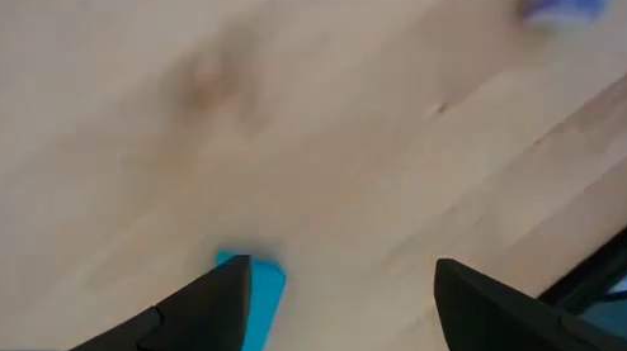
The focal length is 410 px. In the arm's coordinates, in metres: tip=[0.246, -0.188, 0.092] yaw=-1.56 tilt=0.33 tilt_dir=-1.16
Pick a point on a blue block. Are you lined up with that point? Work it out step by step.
Blue block: pixel (267, 270)
Going straight down, the gripper lands at: (264, 199)
Offset right in the image ≈ -0.002 m
Offset up in the image ≈ -0.033 m
Image right, in the arm's axes = (cos(yaw), sin(yaw)) = (cos(-1.56), sin(-1.56)) = (0.011, -1.000)
Image up, in the arm's axes = (-sin(yaw), cos(yaw)) = (1.000, 0.011)
Move = offset right × image right + offset up × image up = -0.002 × (0.011, -1.000) + (-0.033) × (1.000, 0.011) = (-0.033, 0.002) m
Target = tip + move = (0.246, -0.188) + (-0.033, 0.002) = (0.213, -0.186) m
Distance to move = √((-0.033)² + 0.002²) = 0.033 m
Lined up (within 0.02 m)? 0.033 ≥ 0.02, so no
